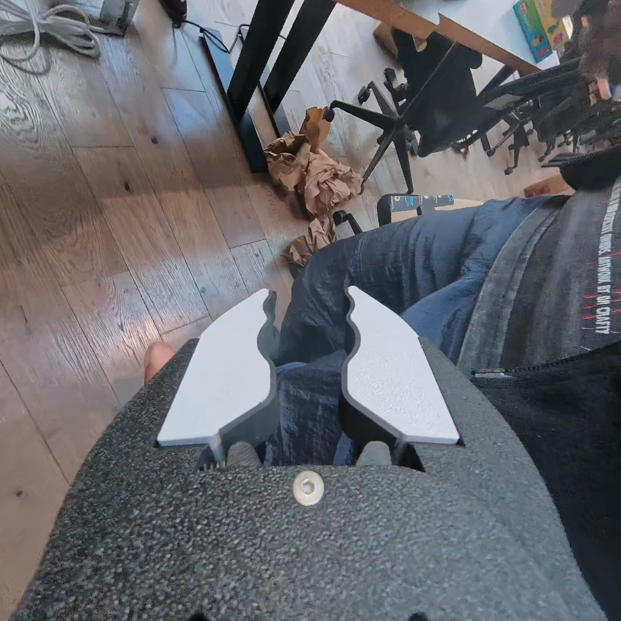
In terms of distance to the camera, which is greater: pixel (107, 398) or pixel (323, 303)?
The farther one is pixel (107, 398).
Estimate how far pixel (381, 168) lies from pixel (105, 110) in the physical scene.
The distance is about 133.0 cm.
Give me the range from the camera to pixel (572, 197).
Estimated at 24.7 cm.
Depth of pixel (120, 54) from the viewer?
Maybe 87.0 cm.
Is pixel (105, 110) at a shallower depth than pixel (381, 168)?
yep
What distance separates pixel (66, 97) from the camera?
That's 77.5 cm.
